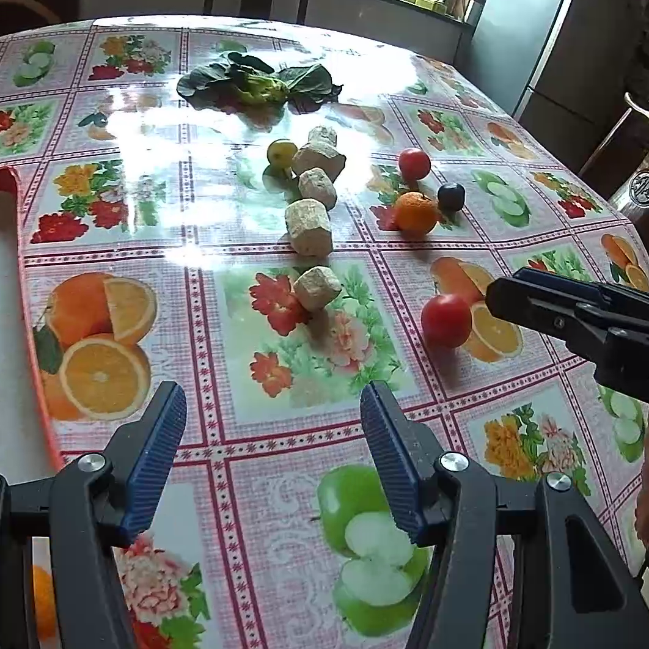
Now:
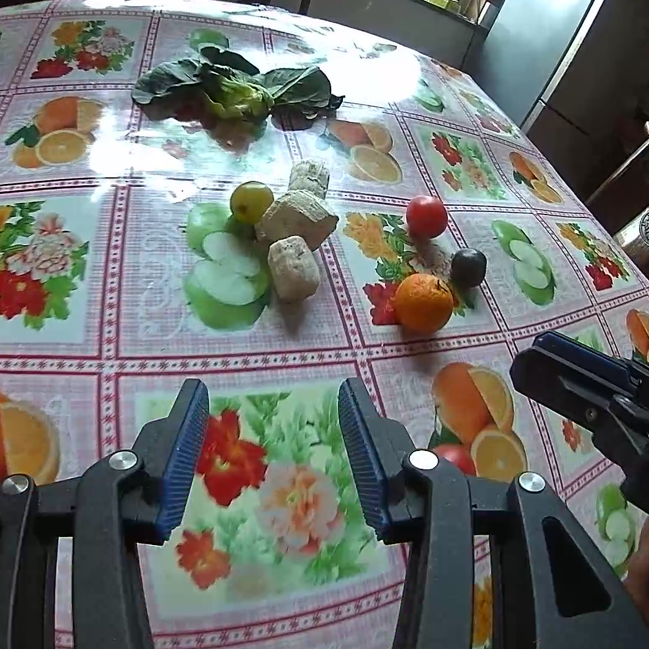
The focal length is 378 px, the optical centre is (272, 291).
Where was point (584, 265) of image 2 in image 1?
[557, 200]
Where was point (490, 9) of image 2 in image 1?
[474, 6]
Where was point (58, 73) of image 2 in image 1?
[112, 75]
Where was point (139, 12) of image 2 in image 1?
[170, 28]
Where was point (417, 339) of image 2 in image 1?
[415, 240]
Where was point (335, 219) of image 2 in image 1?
[344, 159]
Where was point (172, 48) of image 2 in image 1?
[202, 56]
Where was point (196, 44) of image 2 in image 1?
[221, 51]
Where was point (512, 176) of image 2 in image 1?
[490, 140]
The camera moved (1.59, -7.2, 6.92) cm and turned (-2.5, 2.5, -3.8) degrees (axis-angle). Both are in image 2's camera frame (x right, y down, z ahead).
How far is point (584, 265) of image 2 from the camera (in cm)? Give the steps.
Match in image 1: (557, 200)
Lens distortion: too large to triangulate
Depth by eye ≈ 27.0 cm
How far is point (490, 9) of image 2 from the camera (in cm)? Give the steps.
Match in image 1: (474, 6)
Lens distortion: too large to triangulate
Depth by eye ≈ 111.5 cm
